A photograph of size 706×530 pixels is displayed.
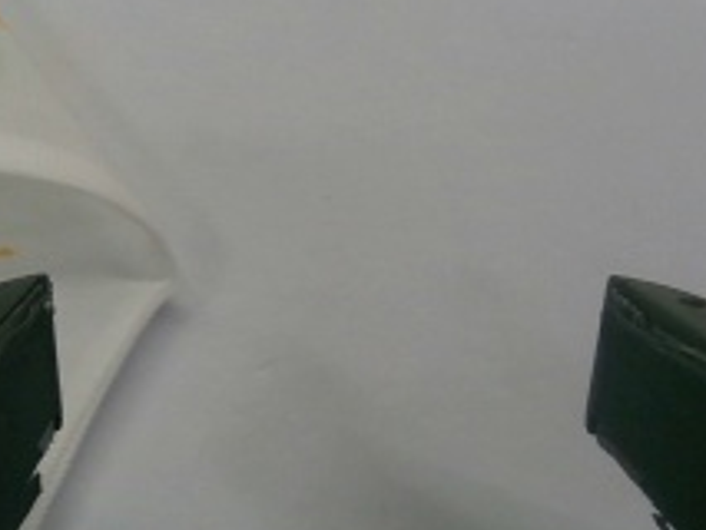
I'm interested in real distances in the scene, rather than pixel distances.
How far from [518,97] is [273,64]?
6.5cm

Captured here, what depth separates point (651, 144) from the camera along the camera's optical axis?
18.9 centimetres

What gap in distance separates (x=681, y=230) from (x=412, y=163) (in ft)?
0.204

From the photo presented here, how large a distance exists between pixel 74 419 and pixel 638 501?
10.5 centimetres

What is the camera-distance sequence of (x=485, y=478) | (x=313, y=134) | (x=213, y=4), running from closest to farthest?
(x=485, y=478) < (x=313, y=134) < (x=213, y=4)

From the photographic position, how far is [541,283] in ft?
0.528

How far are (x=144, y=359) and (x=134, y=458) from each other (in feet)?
0.067

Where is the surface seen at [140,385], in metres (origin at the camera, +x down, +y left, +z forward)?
(0.024, 0.042, 0.138)

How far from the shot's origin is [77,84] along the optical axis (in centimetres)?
18.3

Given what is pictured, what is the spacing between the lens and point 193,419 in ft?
0.444

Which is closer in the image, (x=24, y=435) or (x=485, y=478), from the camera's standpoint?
(x=24, y=435)

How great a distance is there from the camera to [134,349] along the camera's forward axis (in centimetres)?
14.2

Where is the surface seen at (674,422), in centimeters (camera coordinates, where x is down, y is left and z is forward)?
(1.7, -3.4, 8.2)

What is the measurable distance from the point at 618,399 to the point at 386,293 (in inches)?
2.77

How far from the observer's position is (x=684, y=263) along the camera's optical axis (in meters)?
0.168

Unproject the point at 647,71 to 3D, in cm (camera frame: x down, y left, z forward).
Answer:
(-5.2, -7.8, 20.4)

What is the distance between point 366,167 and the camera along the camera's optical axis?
175mm

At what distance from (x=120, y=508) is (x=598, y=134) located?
0.468ft

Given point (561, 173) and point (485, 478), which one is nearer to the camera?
point (485, 478)

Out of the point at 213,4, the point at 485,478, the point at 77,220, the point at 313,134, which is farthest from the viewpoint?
the point at 213,4

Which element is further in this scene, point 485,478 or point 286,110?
point 286,110

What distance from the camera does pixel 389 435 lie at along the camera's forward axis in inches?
5.43

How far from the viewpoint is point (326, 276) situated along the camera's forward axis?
0.514 feet
